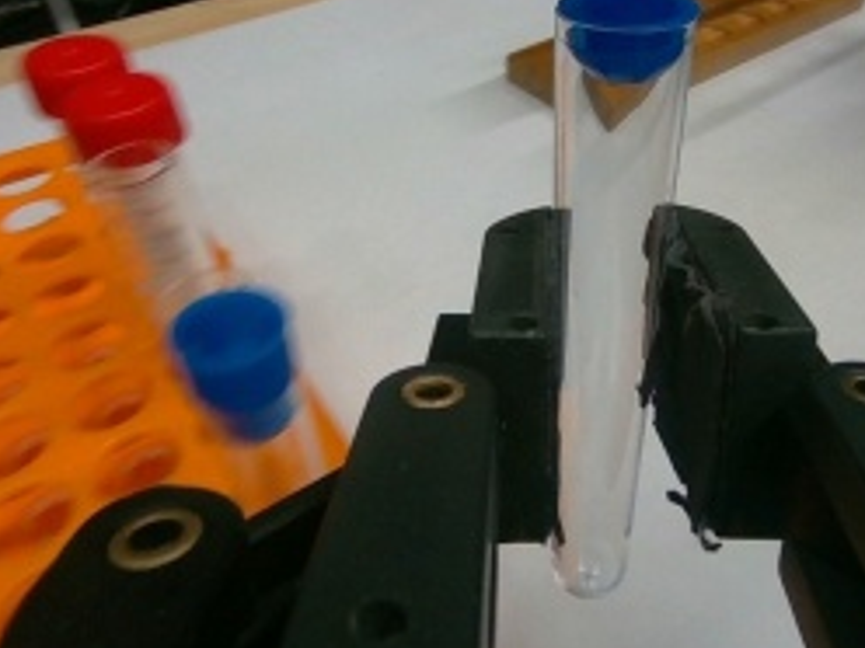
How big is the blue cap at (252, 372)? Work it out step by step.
Actual size ≈ 2.2 cm
Edges: (213, 293), (281, 430)
Size in pixels = √((281 - 213)² + (430 - 293)²) = 153 px
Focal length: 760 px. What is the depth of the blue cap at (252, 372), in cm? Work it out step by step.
Distance from the camera = focal length · actual size / size in pixels = 760 · 2.2 / 153 = 10.9 cm
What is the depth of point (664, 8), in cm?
6.6
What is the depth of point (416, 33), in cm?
44.5
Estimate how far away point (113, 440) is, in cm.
17.0
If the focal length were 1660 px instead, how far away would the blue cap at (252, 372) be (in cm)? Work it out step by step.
Distance from the camera = focal length · actual size / size in pixels = 1660 · 2.2 / 153 = 23.9 cm
